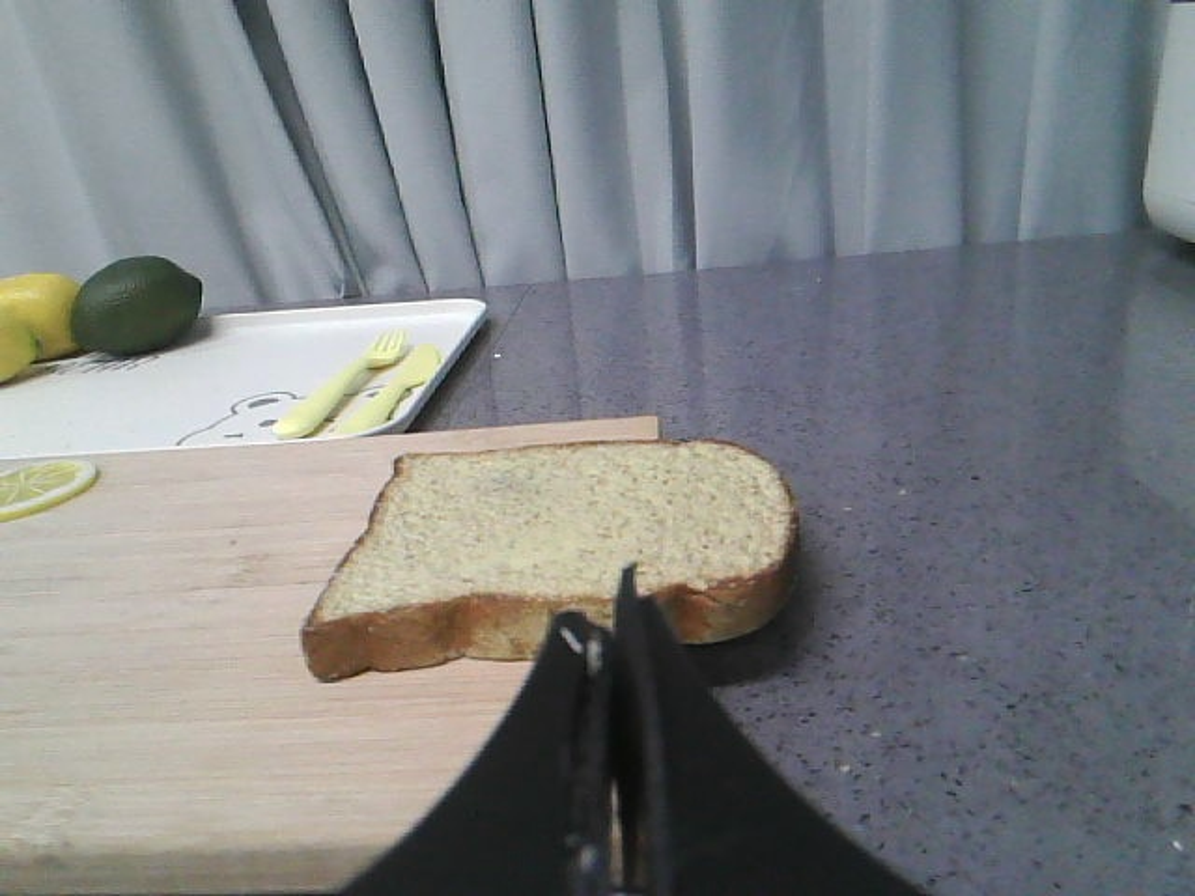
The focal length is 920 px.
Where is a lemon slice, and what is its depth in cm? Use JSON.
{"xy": [34, 486], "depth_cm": 40.4}
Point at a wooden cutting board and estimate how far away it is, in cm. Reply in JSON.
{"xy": [180, 760], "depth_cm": 23.3}
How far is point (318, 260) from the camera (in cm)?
77.4
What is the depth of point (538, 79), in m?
0.71
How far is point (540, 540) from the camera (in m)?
0.28
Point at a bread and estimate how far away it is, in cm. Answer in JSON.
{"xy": [482, 542], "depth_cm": 28.6}
